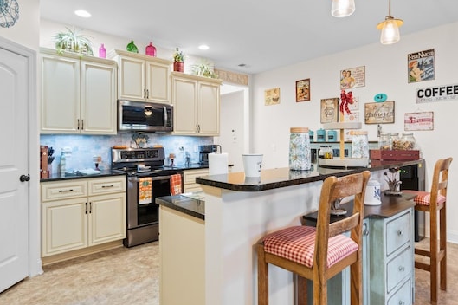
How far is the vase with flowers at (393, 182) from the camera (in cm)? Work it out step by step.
Opposite edges: (392, 167), (395, 195)
Real size ~ 22.9 cm
Apparent size = sqrt((395 - 392)**2 + (195 - 167)**2) = 28 px
Focal length ~ 280 px
Depth = focal length * real size / apparent size = 280 * 22.9 / 28 = 229.0 cm
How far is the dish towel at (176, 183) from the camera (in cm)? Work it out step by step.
Opposite edges: (175, 173), (176, 195)
Real size ~ 28.2 cm
Apparent size = sqrt((176 - 175)**2 + (195 - 173)**2) = 22 px
Depth = focal length * real size / apparent size = 280 * 28.2 / 22 = 358.9 cm
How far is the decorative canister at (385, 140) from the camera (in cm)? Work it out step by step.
Opposite edges: (384, 132), (384, 149)
Real size ~ 20.8 cm
Apparent size = 149 - 132 = 17 px
Depth = focal length * real size / apparent size = 280 * 20.8 / 17 = 342.6 cm
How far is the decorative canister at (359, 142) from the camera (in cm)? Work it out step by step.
Opposite edges: (360, 129), (359, 158)
Real size ~ 21.5 cm
Apparent size = sqrt((360 - 359)**2 + (158 - 129)**2) = 29 px
Depth = focal length * real size / apparent size = 280 * 21.5 / 29 = 207.6 cm
